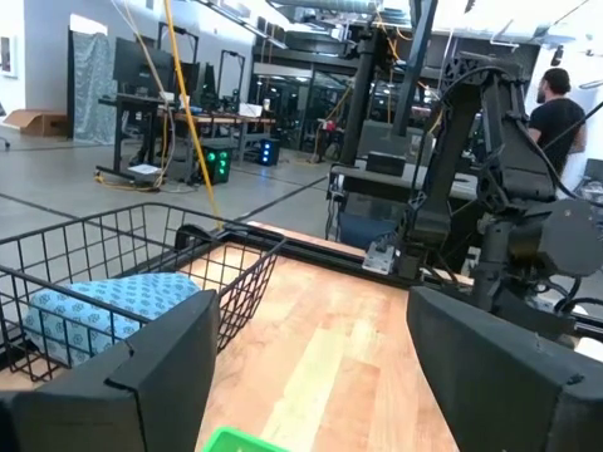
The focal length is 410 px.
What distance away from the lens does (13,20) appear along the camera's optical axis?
4.890 meters

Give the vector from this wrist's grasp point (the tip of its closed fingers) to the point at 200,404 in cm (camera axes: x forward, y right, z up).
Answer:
(-2.2, -2.6, -1.9)

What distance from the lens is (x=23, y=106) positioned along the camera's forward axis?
5.221 meters

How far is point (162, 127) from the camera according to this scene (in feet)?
15.499

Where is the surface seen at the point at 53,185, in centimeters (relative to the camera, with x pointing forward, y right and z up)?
(378.7, -240.7, 39.6)

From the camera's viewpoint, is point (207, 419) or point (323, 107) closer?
point (207, 419)

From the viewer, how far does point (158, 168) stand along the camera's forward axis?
15.151 feet

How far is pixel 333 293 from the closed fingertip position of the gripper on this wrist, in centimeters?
60.4

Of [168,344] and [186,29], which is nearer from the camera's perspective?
[168,344]

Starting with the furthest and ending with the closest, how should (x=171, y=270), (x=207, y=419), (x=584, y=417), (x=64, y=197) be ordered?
(x=64, y=197), (x=171, y=270), (x=207, y=419), (x=584, y=417)

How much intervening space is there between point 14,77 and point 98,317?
246.36 inches

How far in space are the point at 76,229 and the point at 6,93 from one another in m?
3.489

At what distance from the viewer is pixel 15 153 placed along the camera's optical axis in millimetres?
4723

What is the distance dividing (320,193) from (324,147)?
975 millimetres

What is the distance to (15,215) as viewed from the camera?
2.991 metres

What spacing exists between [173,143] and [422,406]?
475.0 cm

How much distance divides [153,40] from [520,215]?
5.733m

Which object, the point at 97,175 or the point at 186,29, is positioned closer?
the point at 97,175

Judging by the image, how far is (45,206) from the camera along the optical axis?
323.5cm

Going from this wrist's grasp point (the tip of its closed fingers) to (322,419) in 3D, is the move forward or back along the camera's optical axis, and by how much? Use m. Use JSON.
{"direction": "forward", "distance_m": 0.297}

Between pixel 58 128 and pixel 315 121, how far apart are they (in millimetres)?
3703

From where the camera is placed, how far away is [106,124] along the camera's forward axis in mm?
5632

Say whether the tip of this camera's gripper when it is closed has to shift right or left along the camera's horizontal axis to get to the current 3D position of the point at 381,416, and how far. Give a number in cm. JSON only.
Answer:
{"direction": "right", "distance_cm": 7.9}

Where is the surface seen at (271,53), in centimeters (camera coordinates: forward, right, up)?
(583.9, -43.3, 248.0)

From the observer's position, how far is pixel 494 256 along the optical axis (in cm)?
48.3

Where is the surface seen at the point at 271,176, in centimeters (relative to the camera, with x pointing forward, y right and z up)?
(597.1, -44.4, 72.6)

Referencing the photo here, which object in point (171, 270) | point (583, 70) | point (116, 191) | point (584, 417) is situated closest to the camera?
point (584, 417)
